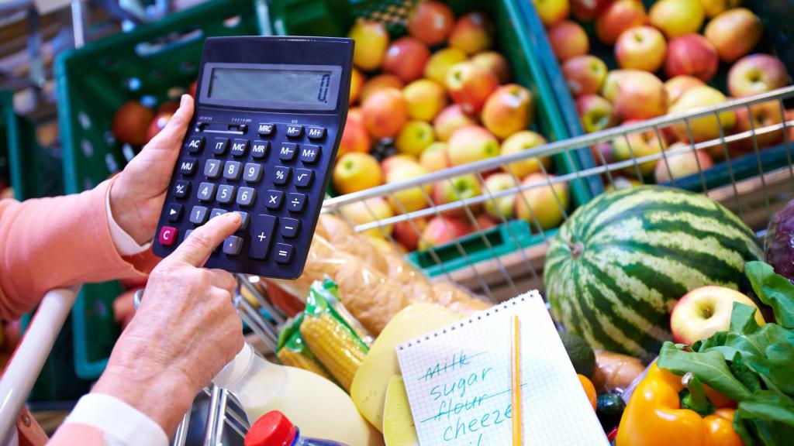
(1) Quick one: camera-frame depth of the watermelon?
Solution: 39.0 inches
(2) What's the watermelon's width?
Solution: 8.3 inches
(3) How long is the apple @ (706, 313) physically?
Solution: 3.0 inches
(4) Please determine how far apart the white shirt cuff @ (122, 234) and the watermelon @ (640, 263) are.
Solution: 20.3 inches
